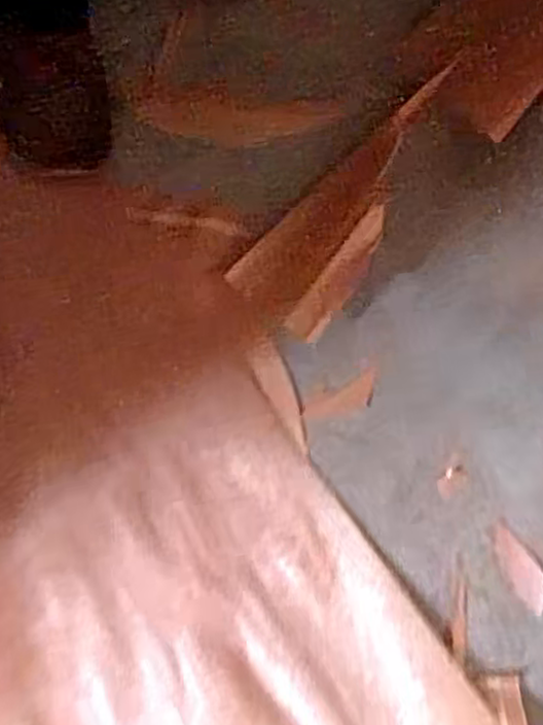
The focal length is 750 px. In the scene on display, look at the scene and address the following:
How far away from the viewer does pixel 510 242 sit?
0.65m

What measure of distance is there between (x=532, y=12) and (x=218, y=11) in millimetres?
310

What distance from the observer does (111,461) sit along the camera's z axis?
56.9 cm

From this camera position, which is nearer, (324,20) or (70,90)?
(70,90)

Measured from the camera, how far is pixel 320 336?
0.60 metres

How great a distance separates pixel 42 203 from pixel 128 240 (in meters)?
0.07

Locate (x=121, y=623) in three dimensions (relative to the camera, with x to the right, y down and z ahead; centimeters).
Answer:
(-10.1, 17.1, 54.9)

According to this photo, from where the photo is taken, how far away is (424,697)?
0.55 m

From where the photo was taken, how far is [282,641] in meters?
0.55

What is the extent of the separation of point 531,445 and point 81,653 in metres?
0.36

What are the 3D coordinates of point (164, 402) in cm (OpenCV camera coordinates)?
(-8.2, 2.6, 58.4)

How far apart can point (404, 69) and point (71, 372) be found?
442 millimetres

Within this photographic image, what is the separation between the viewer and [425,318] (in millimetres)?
620

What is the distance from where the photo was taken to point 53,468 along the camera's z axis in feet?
1.84

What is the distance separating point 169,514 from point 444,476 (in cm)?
20.8

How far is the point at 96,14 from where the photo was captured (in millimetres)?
634

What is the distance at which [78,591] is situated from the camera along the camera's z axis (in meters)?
0.55

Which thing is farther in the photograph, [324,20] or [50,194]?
[324,20]

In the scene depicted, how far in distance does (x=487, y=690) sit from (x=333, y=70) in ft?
1.78

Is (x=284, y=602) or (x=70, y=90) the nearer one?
(x=284, y=602)

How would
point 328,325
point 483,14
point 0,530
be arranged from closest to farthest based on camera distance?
point 0,530
point 328,325
point 483,14

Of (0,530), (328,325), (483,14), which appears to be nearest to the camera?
(0,530)

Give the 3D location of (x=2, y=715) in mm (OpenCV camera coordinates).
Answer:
(-173, 220, 534)
